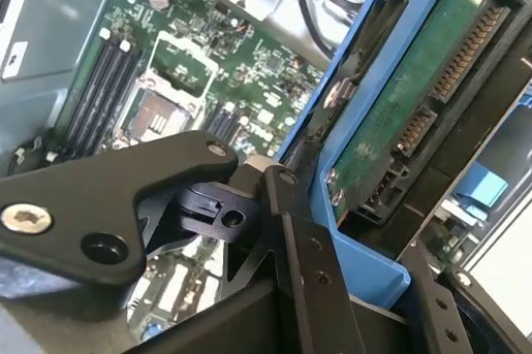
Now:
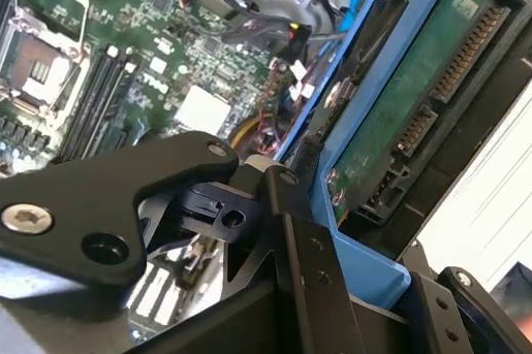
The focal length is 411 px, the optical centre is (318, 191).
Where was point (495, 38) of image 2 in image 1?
moved
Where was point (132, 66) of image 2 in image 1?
[246, 119]
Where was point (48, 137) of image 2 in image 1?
hidden
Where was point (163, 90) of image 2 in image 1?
[268, 138]
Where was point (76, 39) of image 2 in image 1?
[196, 96]
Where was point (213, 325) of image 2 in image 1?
on the gripper
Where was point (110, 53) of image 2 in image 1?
[226, 107]
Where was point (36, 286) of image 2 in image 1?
on the gripper
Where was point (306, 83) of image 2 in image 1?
hidden
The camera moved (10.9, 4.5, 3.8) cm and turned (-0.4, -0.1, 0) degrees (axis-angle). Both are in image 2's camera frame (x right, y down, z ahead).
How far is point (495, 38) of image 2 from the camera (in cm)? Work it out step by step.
Same point in image 1: it moved, so can't triangulate
Depth by eye: about 10.6 cm
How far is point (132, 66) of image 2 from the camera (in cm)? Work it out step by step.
Same point in image 1: (246, 119)
Lens distortion: small
Corrected for the turn = (246, 119) rotated by (0.4, 0.1, 0) degrees = (247, 116)
Shift in x = 247 - 132 = 115 px
Pixels from centre = 247 - 318 = -71 px
Depth = (focal length * move right - pixels from centre * move ahead) / shift = (411 * 10.9 - (-71) * 3.8) / 115 = (4479.9 - (-269.8)) / 115 = 4749.7 / 115 = 41.3 cm
